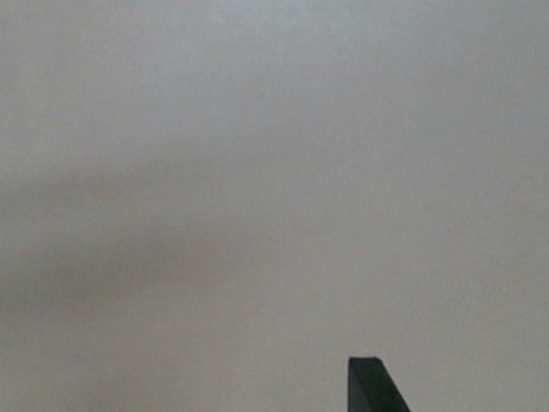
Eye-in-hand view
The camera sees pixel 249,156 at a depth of 0.66 metres.
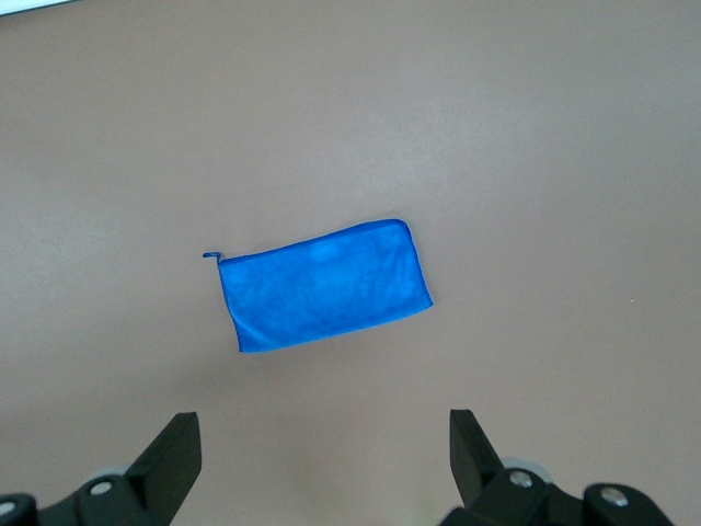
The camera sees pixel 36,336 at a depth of 0.65 metres.
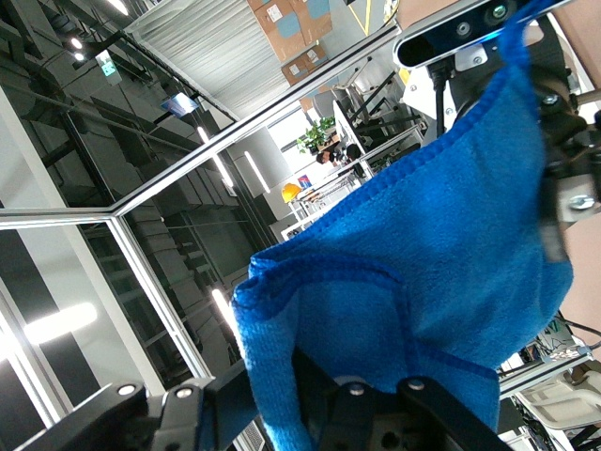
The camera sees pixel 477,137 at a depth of 0.14 metres.
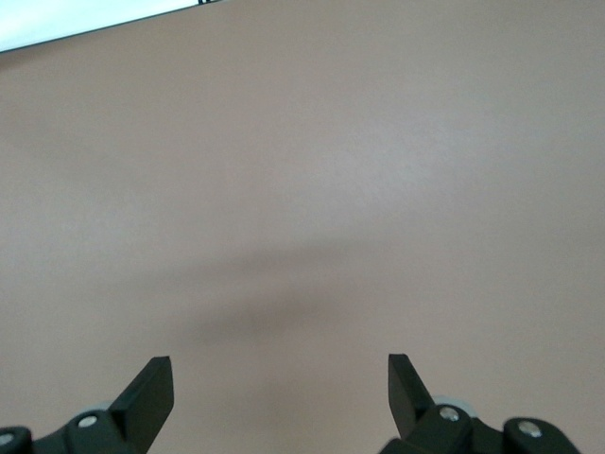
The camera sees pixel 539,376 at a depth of 0.56 metres.
